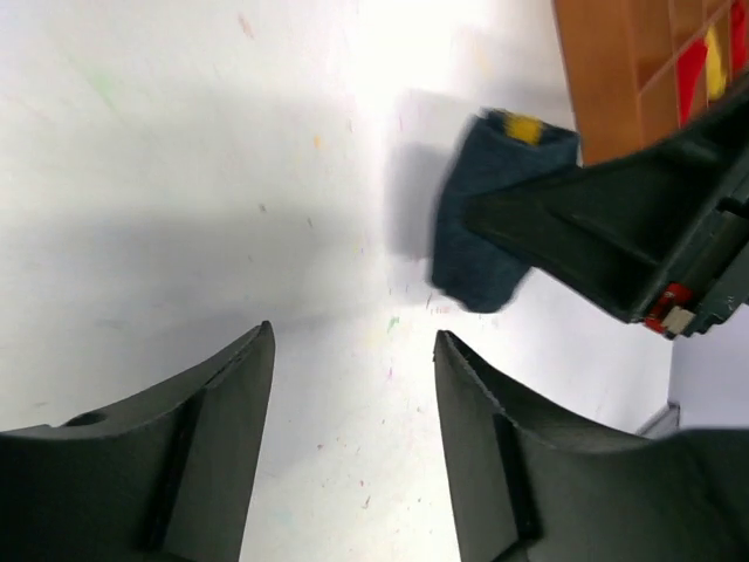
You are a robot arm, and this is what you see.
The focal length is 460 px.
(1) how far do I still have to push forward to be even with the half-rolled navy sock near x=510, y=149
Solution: 8.3cm or so.
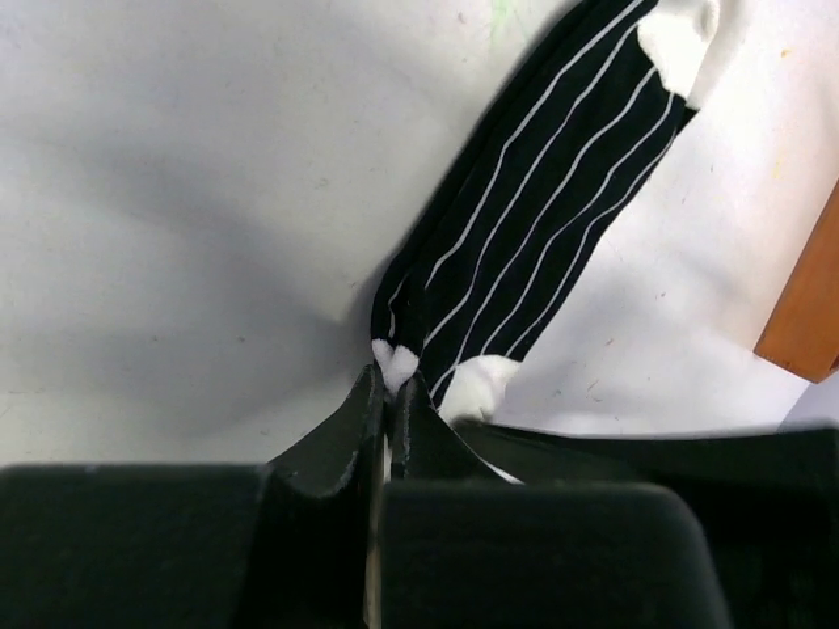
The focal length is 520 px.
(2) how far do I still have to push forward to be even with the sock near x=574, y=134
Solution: 7.5cm or so.
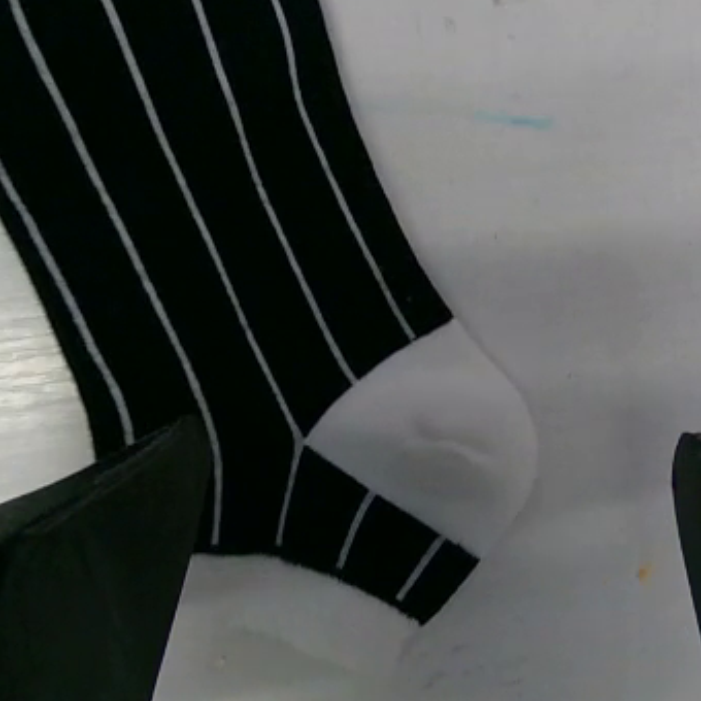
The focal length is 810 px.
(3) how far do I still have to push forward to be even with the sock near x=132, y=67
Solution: 7.2cm or so.
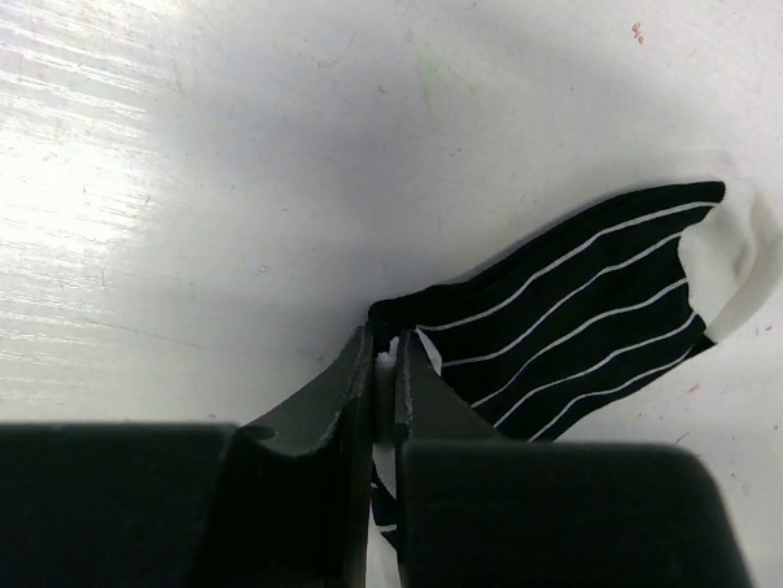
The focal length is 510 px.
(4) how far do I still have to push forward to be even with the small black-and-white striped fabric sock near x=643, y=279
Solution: 3.2cm or so.
